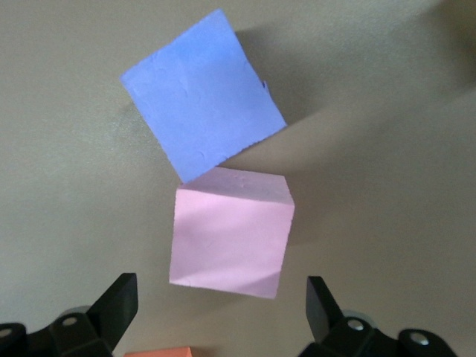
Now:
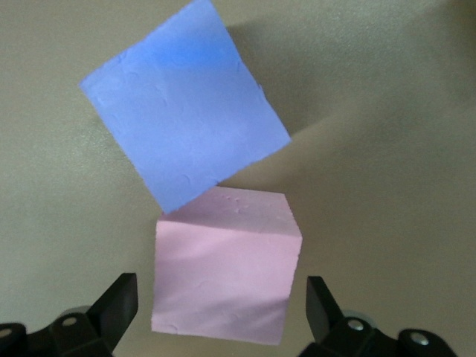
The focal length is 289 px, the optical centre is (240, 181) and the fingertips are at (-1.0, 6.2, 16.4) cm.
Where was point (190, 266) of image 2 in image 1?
[202, 228]
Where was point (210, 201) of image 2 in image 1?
[220, 178]
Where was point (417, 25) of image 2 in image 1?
[402, 31]
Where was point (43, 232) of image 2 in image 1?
[77, 205]
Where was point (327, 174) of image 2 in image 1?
[322, 159]
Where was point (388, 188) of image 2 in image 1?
[377, 173]
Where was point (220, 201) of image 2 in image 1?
[229, 179]
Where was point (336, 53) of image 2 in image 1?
[331, 54]
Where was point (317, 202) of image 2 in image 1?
[313, 184]
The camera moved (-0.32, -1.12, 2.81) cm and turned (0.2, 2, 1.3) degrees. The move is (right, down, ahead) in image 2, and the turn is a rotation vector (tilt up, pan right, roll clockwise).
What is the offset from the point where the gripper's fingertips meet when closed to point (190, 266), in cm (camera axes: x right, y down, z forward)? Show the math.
Match in image 1: (202, 228)
Lens distortion: small
Corrected for the turn = (202, 228) rotated by (-0.2, -2, -1.3) degrees = (193, 230)
Parallax in y = 230 − 266 = -36 px
Pixels from centre = 230 − 181 = 49 px
Depth = (focal length × move down − pixels from centre × move ahead) ÷ parallax = (289 × (-1.12) − 49 × 2.81) ÷ (-36) = (-323.68 − 137.69) ÷ (-36) = -461.37 ÷ (-36) = 12.8 cm
Right of the camera = (x − centre x) × depth ÷ focal length = (190 − 240) × 12.8 ÷ 289 = -2.2 cm
Down from the camera = (y − centre y) × depth ÷ focal length = (266 − 181) × 12.8 ÷ 289 = 3.8 cm
From the fingertips = (right, down, depth) − fingertips = (-2.2, 3.8, 12.8) − (-1.0, 6.2, 16.4) = (-1.2, -2.4, -3.6) cm
Between the fingers? no
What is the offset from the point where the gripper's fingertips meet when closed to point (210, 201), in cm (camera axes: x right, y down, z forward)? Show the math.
Match in image 1: (220, 178)
Lens distortion: small
Corrected for the turn = (220, 178) rotated by (-0.2, -2, -1.3) degrees = (210, 180)
Parallax in y = 180 − 201 = -21 px
Pixels from centre = 180 − 181 = -1 px
Depth = (focal length × move down − pixels from centre × move ahead) ÷ parallax = (289 × (-1.12) − (-1) × 2.81) ÷ (-21) = (-323.68 − (-2.81)) ÷ (-21) = -320.87 ÷ (-21) = 15.3 cm
Right of the camera = (x − centre x) × depth ÷ focal length = (210 − 240) × 15.3 ÷ 289 = -1.6 cm
Down from the camera = (y − centre y) × depth ÷ focal length = (201 − 181) × 15.3 ÷ 289 = 1.1 cm
From the fingertips = (right, down, depth) − fingertips = (-1.6, 1.1, 15.3) − (-1.0, 6.2, 16.4) = (-0.6, -5.1, -1.1) cm
Between the fingers? no
